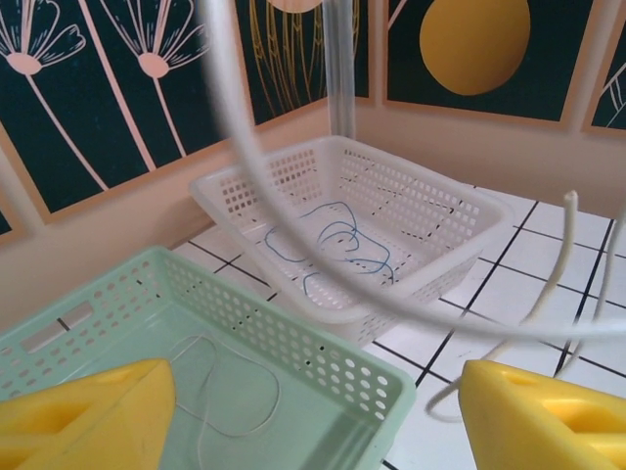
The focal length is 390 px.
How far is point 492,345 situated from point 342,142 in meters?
0.365

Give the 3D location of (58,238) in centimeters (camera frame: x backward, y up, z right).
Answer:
(-49.1, -0.2, -32.4)

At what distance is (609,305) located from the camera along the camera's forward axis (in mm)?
425

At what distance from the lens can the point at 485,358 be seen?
382 millimetres

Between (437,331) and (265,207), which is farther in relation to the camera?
(265,207)

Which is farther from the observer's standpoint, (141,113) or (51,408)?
(141,113)

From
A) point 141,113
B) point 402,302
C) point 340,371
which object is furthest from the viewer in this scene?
point 141,113

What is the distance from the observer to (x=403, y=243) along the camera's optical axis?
54.1 cm

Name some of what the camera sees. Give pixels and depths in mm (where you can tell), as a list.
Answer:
- blue cable [339, 201]
- green basket [292, 324]: 338 mm
- white basket [392, 313]: 381 mm
- thin white cable [279, 397]

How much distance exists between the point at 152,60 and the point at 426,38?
0.455m

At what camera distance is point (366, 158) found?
22.82 inches

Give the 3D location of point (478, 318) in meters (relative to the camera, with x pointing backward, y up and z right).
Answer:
(-0.426, -0.090, 0.186)

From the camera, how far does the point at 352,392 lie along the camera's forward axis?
0.328 meters

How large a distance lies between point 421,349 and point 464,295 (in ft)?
0.330

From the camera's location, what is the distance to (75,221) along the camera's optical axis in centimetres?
50.1

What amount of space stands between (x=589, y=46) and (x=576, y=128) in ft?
0.374

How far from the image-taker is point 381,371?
0.953ft

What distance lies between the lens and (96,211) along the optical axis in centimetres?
51.8
